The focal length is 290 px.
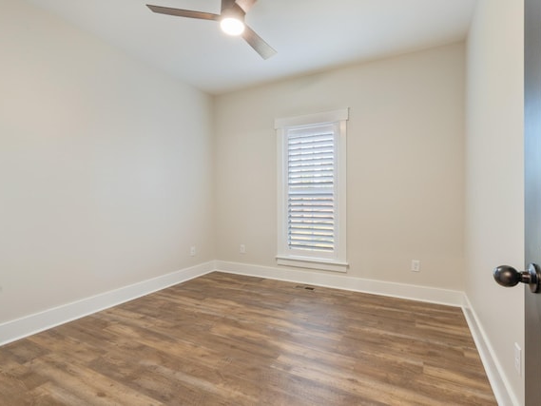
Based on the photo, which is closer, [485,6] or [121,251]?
[485,6]

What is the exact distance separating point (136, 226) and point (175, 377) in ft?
6.44

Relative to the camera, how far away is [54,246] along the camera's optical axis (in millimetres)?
2631

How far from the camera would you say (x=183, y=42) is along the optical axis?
2971 mm

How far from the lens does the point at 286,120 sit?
12.6 feet

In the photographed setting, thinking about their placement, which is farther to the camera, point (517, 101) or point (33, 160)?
point (33, 160)

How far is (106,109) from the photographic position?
3.03m

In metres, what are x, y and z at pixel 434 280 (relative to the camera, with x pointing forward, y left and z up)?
(3.04, -1.78, -0.83)

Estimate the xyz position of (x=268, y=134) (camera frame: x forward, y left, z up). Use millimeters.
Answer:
(4017, 22, 960)

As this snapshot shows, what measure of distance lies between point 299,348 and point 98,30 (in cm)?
340

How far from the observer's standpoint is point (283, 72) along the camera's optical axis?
3.63 m

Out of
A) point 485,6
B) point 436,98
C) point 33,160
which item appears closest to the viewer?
point 485,6

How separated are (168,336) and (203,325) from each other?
12.1 inches

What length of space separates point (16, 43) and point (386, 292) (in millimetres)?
4208

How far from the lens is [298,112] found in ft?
12.4

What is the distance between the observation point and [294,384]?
174 cm

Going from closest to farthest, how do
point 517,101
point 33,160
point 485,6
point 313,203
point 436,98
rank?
point 517,101 → point 485,6 → point 33,160 → point 436,98 → point 313,203

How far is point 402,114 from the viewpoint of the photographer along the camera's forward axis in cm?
315

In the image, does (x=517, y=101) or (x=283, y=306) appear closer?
(x=517, y=101)

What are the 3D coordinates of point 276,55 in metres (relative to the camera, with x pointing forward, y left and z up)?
(3.20, -0.07, 1.65)

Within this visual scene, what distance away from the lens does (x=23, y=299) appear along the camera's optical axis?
8.02 feet

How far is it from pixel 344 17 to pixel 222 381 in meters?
3.01

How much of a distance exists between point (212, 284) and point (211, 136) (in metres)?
2.21
